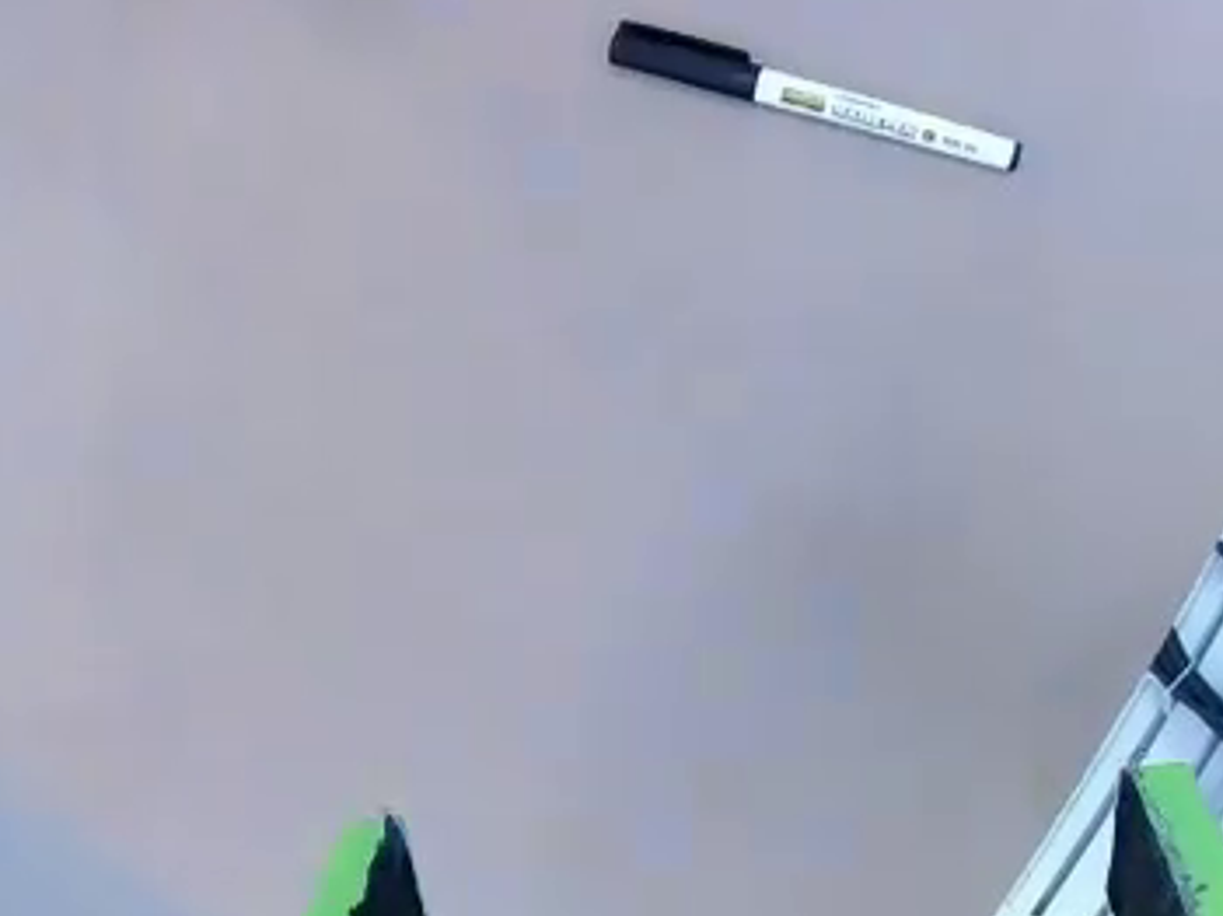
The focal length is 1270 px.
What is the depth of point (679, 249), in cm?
41.4
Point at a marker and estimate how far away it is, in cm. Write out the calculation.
Location: (679, 57)
Opposite edges: (612, 39), (1017, 150)
Span in the image = sqrt((1017 - 612)^2 + (150 - 39)^2) = 420 px
Actual span: about 13.6 cm
Distance from the camera = focal length * actual span / span in the image = 1270 * 13.6 / 420 = 41.1 cm
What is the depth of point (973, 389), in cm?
40.5
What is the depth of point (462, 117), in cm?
42.0
